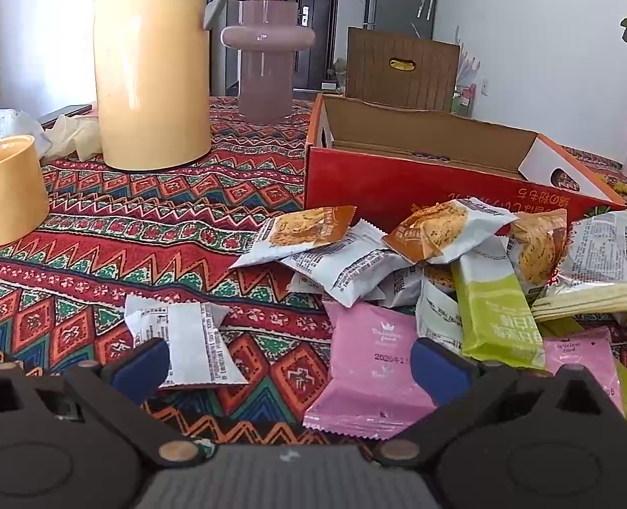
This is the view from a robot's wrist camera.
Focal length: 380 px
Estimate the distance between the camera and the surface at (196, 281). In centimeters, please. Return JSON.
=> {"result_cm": 24.2}
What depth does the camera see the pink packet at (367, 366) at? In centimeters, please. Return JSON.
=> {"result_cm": 17.4}
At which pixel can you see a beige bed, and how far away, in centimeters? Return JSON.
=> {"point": null, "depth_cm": null}
